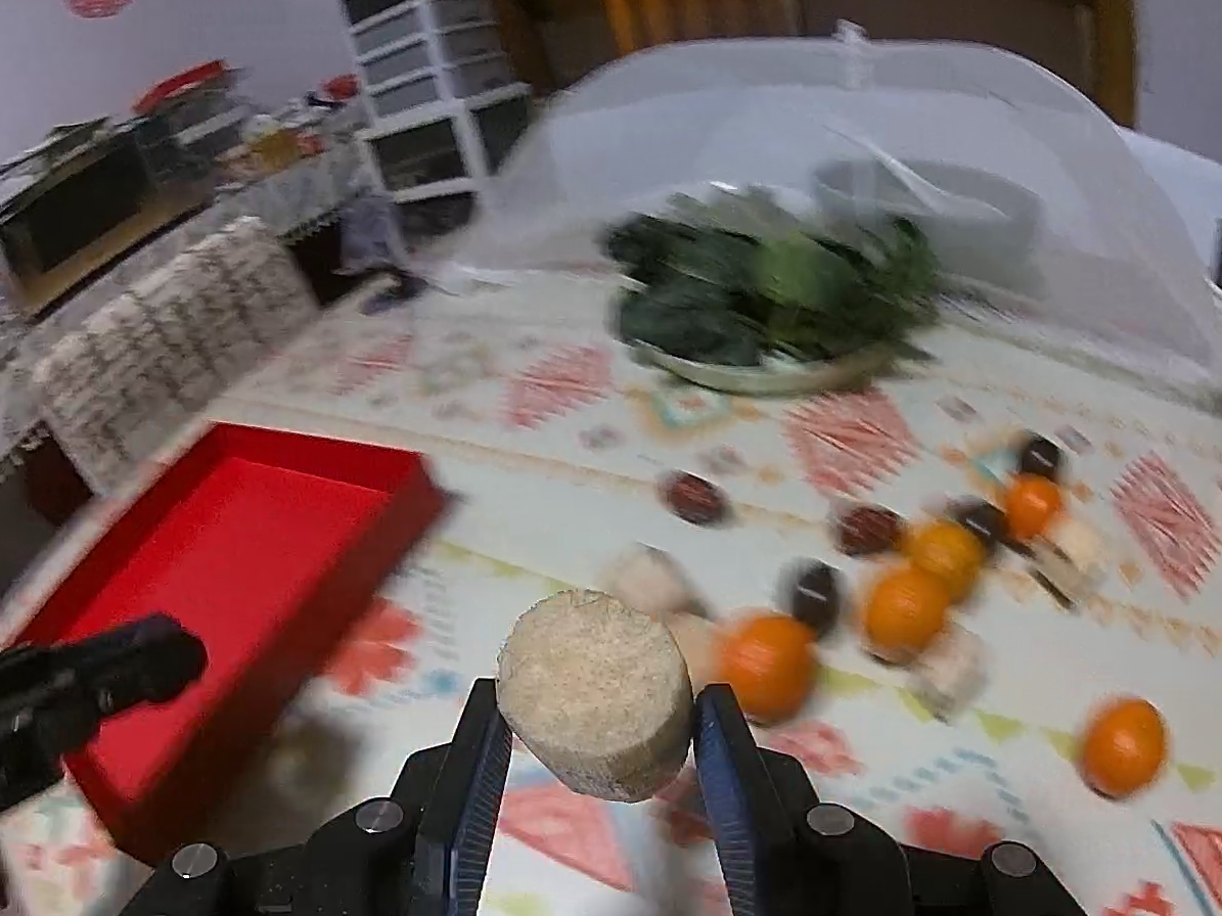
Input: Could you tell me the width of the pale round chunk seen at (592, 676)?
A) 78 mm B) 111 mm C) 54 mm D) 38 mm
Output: D
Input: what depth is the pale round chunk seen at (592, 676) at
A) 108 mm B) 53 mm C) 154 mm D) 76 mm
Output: A
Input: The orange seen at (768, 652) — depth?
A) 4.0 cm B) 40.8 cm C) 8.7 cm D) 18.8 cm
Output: D
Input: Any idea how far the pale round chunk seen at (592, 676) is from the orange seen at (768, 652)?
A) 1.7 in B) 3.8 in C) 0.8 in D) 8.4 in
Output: B
